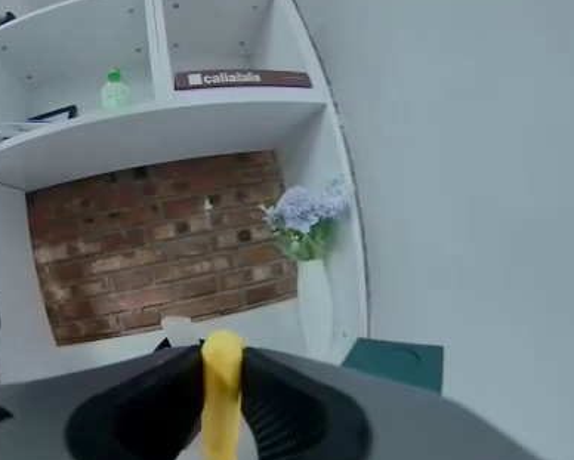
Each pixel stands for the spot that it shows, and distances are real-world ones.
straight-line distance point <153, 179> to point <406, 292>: 71 cm
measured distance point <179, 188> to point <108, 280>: 33 cm
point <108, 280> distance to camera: 47 cm
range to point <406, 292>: 53 cm
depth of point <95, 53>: 35 cm
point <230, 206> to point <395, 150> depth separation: 10 cm
